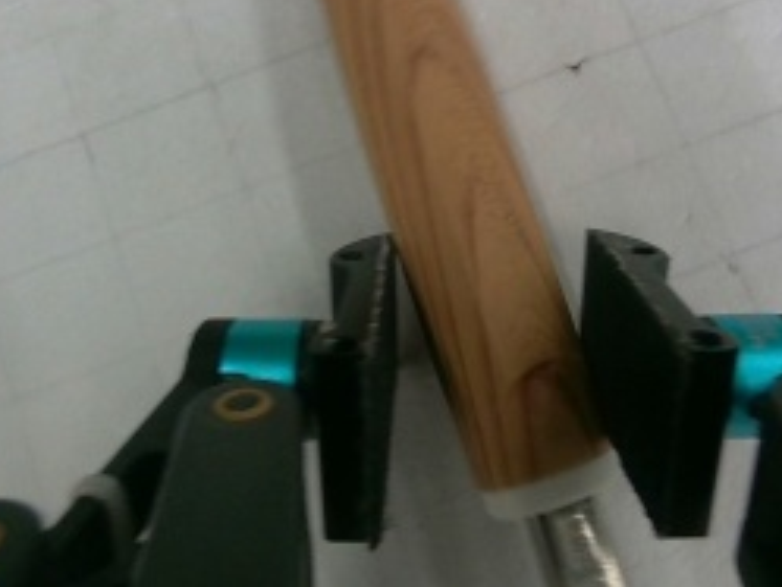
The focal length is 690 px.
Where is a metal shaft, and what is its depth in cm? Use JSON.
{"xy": [585, 576], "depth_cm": 9.4}
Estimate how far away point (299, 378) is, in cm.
7.3
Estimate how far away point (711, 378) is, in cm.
6.5
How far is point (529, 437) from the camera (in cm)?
8.7
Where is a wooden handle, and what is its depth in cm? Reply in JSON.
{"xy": [469, 236], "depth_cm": 9.0}
